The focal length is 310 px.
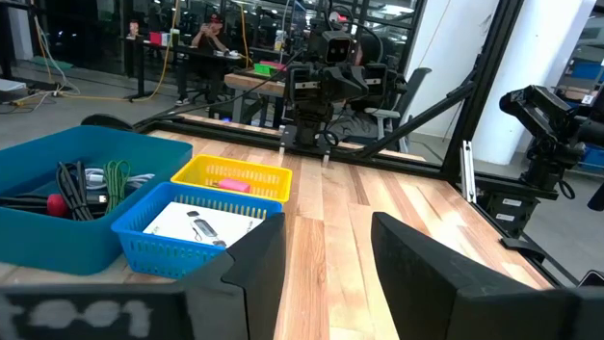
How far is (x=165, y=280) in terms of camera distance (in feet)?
1.03

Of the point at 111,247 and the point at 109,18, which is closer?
the point at 111,247

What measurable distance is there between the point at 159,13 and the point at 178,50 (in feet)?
2.02

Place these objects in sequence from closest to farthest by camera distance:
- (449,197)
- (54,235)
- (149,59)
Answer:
(54,235) → (449,197) → (149,59)

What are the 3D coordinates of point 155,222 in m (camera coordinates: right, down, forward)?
(-0.160, 0.057, 0.341)

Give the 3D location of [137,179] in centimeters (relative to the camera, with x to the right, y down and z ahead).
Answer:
(-24.4, 1.4, 46.2)

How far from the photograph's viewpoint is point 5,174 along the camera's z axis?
38.1 cm

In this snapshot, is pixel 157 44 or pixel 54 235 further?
pixel 157 44

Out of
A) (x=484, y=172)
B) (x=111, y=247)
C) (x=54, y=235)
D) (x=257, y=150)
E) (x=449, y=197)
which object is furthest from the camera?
(x=484, y=172)

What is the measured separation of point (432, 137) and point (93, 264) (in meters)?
4.53

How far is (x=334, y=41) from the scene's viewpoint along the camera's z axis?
0.55 metres

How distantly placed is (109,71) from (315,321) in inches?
223.77

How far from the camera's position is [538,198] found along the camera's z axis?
819 millimetres

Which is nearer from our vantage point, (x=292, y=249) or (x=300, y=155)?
(x=292, y=249)

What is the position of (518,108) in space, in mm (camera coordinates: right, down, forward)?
(546, -155, 776)

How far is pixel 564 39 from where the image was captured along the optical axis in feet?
11.02

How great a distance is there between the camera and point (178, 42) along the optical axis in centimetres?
401.3

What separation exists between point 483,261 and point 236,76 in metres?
1.86

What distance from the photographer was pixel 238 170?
19.71 inches

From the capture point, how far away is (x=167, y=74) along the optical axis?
4.65 m

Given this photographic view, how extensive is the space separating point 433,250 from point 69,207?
40.2 cm

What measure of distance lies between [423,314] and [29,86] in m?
5.15

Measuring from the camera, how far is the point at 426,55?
13.049 feet
